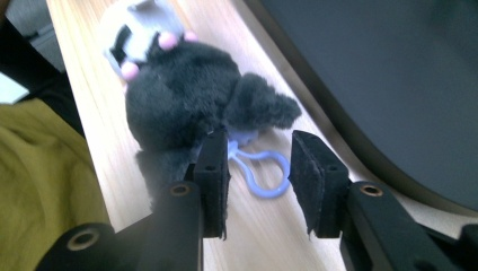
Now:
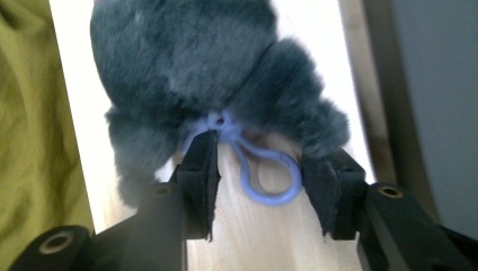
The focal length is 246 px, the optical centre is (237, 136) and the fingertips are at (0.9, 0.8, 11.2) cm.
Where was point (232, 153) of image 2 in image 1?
[233, 165]
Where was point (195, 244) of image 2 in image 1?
[210, 243]
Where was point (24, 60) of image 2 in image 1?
[43, 165]
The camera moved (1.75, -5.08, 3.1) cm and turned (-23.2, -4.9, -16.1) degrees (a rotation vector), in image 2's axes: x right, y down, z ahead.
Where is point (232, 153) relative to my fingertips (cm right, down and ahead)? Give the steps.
In image 1: (233, 165)
Lens distortion: small
Without the rotation = (233, 165) rotated by (23.2, 4.9, 16.1) degrees = (261, 65)
Disparity in y = 65 − 153 = -88 px
Pixels from centre = 65 − 136 = -71 px
Depth = (focal length × move down − pixels from centre × move ahead) ÷ disparity = (246 × (-5.08) − (-71) × 3.1) ÷ (-88) = (-1249.68 − (-220.1)) ÷ (-88) = -1029.58 ÷ (-88) = 11.7 cm
Right of the camera = (x − centre x) × depth ÷ focal length = (232 − 237) × 11.7 ÷ 246 = -0.2 cm
Down from the camera = (y − centre y) × depth ÷ focal length = (153 − 136) × 11.7 ÷ 246 = 0.8 cm
Offset = (right, down, depth) − fingertips = (-0.2, 0.8, 11.7) − (0.9, 0.8, 11.2) = (-1.1, 0.0, 0.5) cm
Between the fingers? yes
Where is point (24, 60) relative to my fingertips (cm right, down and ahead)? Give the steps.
In image 1: (43, 165)
Lens distortion: small
Without the rotation = (43, 165) rotated by (23.2, 4.9, 16.1) degrees = (75, 11)
Disparity in x = 75 − 24 = 51 px
Pixels from centre = 75 − 237 = -162 px
Depth = (focal length × move right − pixels from centre × move ahead) ÷ disparity = (246 × 1.75 − (-162) × 3.1) ÷ 51 = (430.5 − (-502.2)) ÷ 51 = 932.7 ÷ 51 = 18.3 cm
Right of the camera ≈ -16.1 cm
Down from the camera ≈ -5.7 cm
Offset = (right, down, depth) − fingertips = (-16.1, -5.7, 18.3) − (0.9, 0.8, 11.2) = (-17.0, -6.5, 7.1) cm
Between the fingers? no
